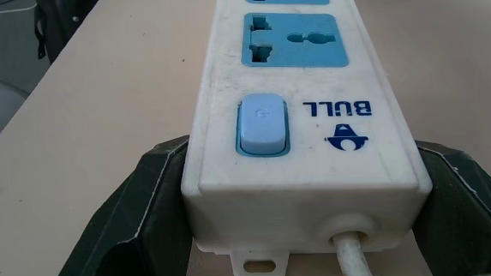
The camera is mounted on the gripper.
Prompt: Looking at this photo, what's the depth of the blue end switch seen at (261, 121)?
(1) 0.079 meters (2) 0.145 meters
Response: (1)

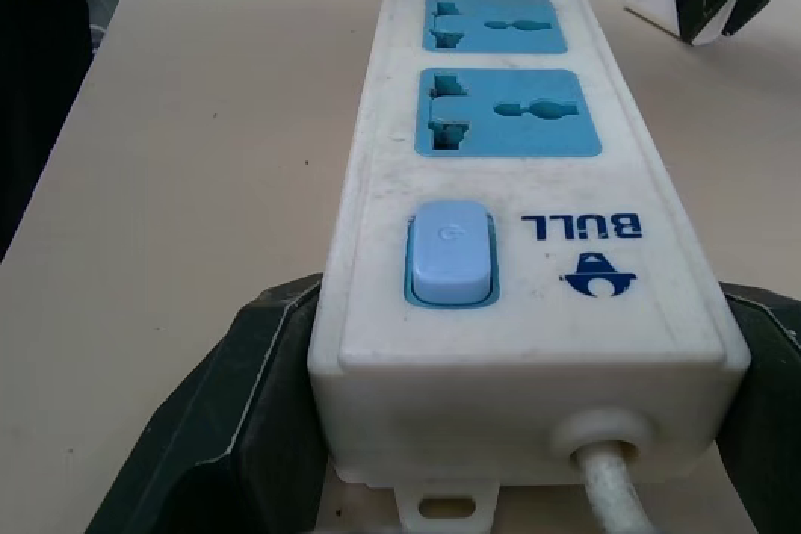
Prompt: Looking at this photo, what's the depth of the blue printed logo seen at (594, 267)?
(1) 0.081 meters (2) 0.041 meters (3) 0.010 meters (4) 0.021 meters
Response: (1)

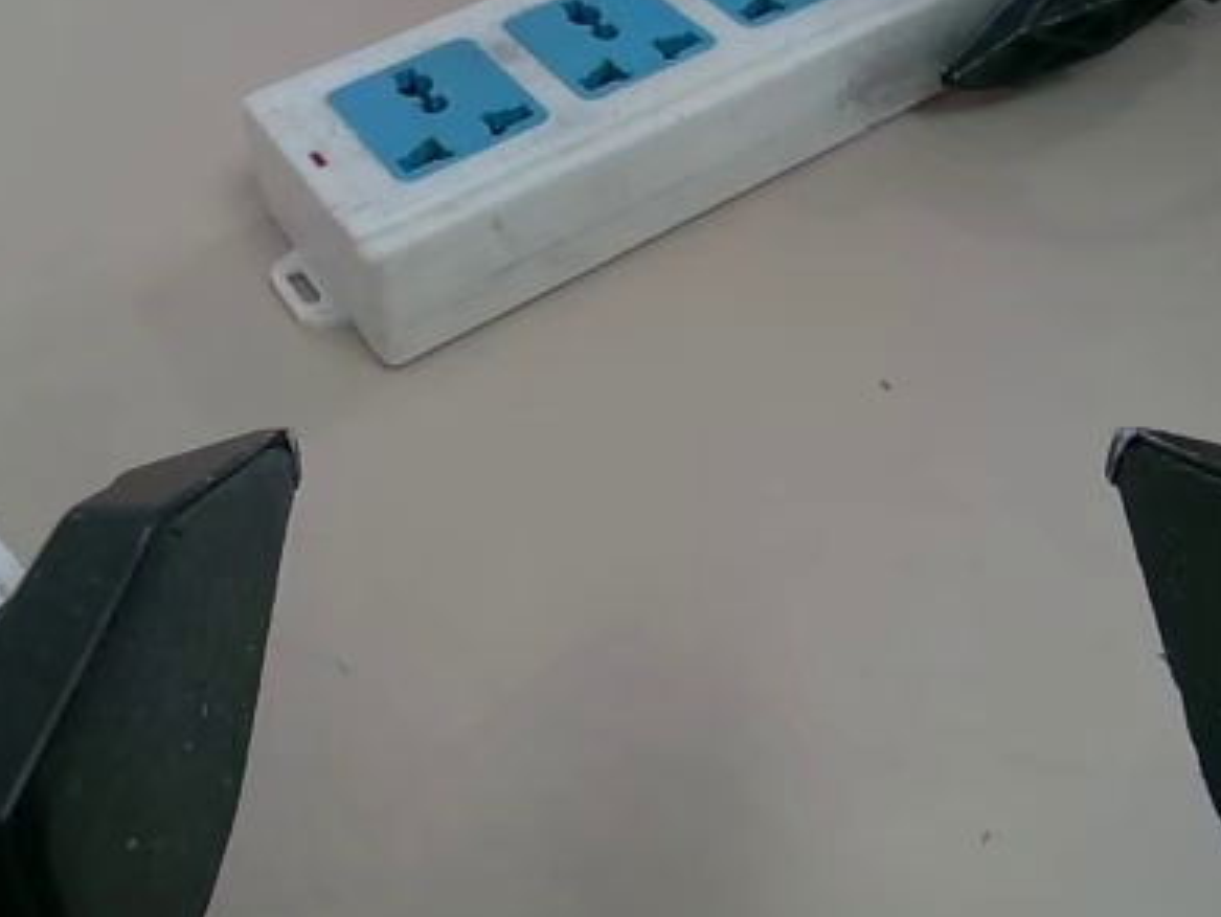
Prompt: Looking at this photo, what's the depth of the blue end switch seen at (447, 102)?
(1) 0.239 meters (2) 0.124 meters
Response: (1)

